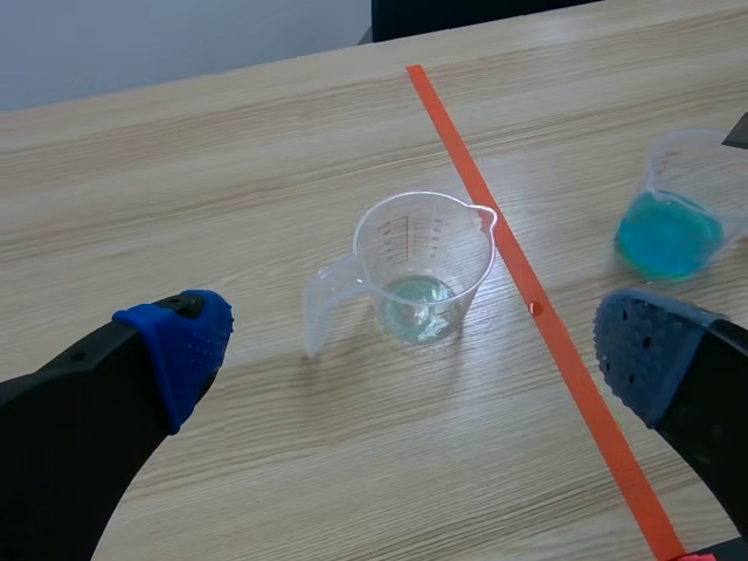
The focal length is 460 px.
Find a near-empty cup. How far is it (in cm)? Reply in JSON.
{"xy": [416, 274], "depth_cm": 39.0}
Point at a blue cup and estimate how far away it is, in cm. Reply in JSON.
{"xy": [669, 221], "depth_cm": 33.5}
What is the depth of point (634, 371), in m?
0.10
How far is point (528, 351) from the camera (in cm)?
35.3
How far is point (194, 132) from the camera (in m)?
0.50
